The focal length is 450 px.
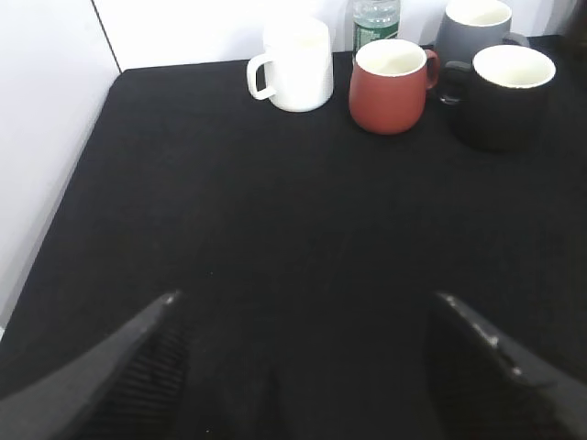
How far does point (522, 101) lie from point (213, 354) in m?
0.376

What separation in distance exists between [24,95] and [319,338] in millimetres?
373

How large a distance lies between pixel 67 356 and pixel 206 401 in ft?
0.398

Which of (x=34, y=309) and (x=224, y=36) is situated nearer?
(x=34, y=309)

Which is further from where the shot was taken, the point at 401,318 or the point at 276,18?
the point at 276,18

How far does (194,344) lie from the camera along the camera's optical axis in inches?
14.24

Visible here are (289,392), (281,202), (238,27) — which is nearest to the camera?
(289,392)

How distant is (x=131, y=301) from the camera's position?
1.285ft

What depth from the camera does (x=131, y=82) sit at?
25.08 inches

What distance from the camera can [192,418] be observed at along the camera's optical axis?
1.063ft

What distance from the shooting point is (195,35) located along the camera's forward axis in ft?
2.088

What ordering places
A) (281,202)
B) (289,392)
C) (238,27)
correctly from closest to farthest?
(289,392)
(281,202)
(238,27)

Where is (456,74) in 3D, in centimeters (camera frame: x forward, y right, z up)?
(50.5, 18.1, 14.5)

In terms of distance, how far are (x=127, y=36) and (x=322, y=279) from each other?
0.455 m

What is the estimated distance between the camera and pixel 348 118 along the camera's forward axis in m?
0.549

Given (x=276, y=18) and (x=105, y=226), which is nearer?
(x=105, y=226)

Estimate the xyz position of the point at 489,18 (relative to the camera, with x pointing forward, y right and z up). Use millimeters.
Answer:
(574, 247, 235)

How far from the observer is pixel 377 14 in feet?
1.777

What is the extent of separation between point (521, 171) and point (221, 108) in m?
0.357

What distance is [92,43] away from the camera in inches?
23.02

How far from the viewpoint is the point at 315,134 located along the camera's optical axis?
53.3 cm

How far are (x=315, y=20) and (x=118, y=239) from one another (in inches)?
15.30

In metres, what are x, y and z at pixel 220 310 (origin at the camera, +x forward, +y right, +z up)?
(0.381, -0.062, -0.089)
